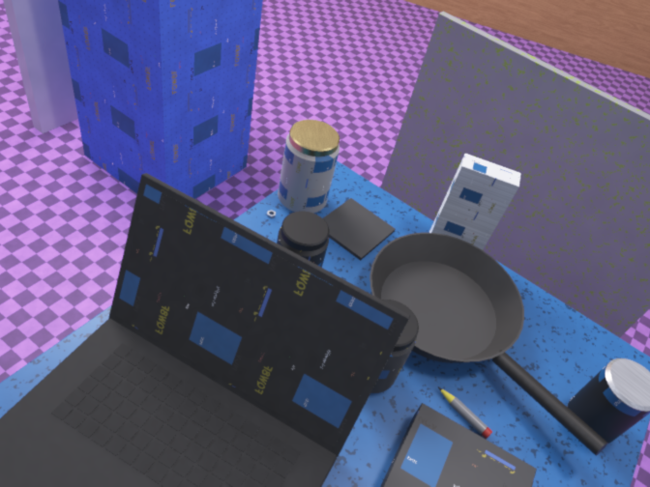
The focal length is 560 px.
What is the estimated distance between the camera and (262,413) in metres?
0.68

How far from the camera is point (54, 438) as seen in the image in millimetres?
622

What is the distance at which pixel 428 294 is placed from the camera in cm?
86.7

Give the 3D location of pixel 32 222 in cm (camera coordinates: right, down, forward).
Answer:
(-96.3, -6.8, 187.7)

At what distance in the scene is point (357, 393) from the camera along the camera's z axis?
62.3 centimetres

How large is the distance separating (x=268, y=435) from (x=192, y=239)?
24.8 cm

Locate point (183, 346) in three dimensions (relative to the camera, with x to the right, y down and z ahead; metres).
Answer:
(-0.176, 0.128, 0.700)

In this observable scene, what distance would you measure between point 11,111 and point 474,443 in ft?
7.31

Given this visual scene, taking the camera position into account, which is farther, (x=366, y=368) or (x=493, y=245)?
(x=493, y=245)

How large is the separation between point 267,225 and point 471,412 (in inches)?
16.70

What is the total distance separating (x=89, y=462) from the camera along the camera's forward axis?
611mm

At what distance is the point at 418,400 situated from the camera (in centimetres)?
74.3

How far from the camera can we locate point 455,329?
830 mm

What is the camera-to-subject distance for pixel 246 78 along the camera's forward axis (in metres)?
1.91

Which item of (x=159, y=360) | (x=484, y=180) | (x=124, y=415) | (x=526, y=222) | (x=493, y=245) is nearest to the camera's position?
(x=124, y=415)

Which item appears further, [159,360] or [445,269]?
[445,269]

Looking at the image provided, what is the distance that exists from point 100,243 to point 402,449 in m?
1.50
